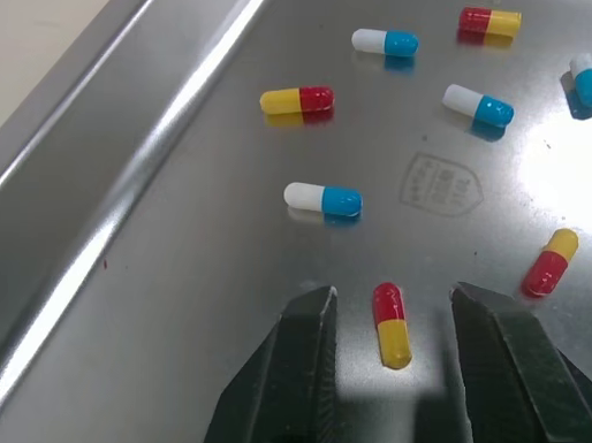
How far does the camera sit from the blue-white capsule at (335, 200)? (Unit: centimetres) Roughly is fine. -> 12 cm
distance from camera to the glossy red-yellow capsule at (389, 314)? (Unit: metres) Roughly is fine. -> 0.11 m
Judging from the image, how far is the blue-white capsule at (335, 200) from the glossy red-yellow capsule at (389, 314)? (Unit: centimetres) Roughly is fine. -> 4 cm
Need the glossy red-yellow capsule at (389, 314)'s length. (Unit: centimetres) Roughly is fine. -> 2 cm
